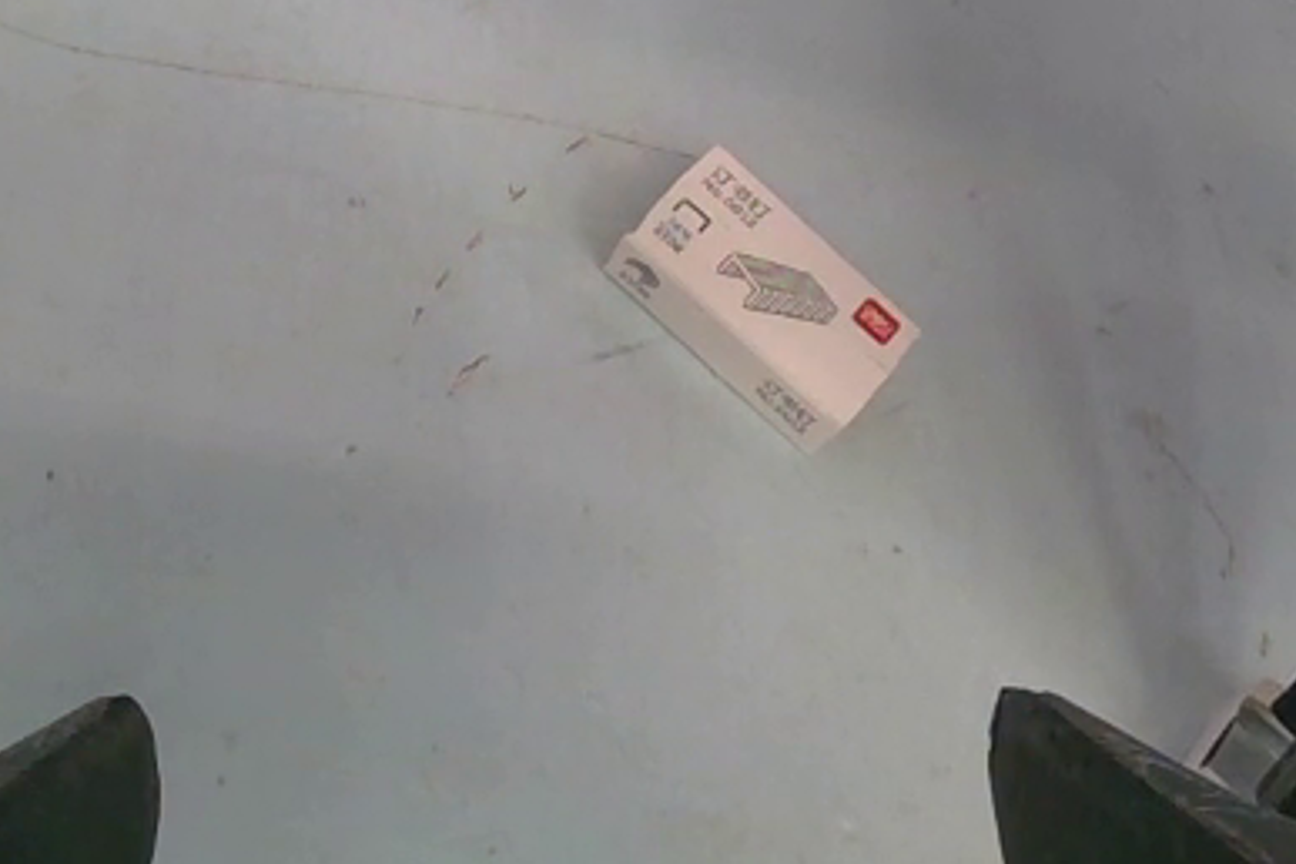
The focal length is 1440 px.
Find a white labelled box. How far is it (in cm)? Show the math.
Location: (761, 296)
Edge pixels: (658, 206), (869, 396)
Size in the image = sqrt((869 - 658)^2 + (396 - 206)^2) = 284 px
Physical size ≈ 5.3 cm
Depth = focal length * physical size / size in the image = 1440 * 5.3 / 284 = 26.9 cm
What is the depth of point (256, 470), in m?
0.24
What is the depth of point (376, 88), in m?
0.28
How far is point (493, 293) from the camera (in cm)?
27.1
